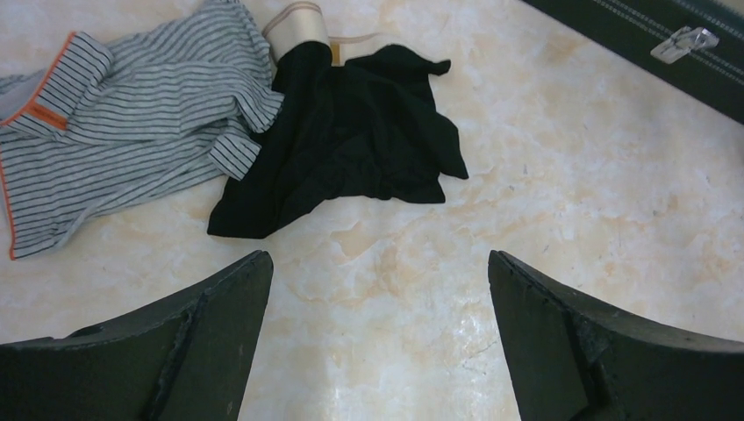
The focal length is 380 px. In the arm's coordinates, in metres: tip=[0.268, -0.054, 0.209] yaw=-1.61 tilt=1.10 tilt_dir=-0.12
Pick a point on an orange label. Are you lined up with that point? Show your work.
Orange label: pixel (37, 110)
Going straight down, the gripper lands at: (342, 281)
Gap right in the image: about -0.240 m
Gap up in the image: about 0.124 m
Image right, in the arm's axes = (cos(yaw), sin(yaw)) = (cos(-1.61), sin(-1.61)) = (-0.039, -0.999)
Image up, in the arm's axes = (-sin(yaw), cos(yaw)) = (0.999, -0.039)
Move = gap right * image right + gap up * image up = -0.240 * (-0.039, -0.999) + 0.124 * (0.999, -0.039) = (0.133, 0.235) m
Goal = tip + move = (0.268, -0.054) + (0.133, 0.235) = (0.401, 0.181) m
Length of the move = sqrt(0.133^2 + 0.235^2) = 0.270 m
Lined up (within 0.02 m)? 0.270 >= 0.02, so no
